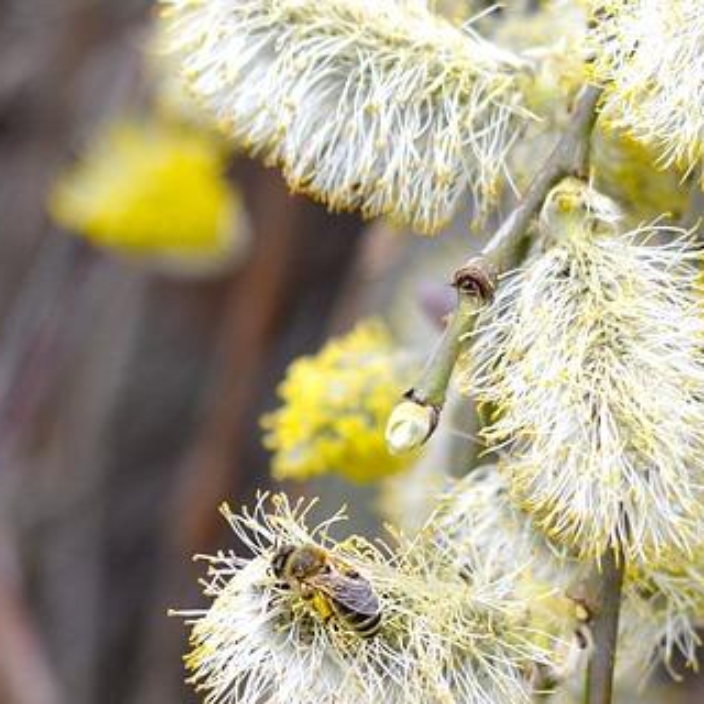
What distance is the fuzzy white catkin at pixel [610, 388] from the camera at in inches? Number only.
11.3
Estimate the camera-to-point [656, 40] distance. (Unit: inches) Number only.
11.6
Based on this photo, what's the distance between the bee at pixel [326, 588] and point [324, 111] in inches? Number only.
2.4
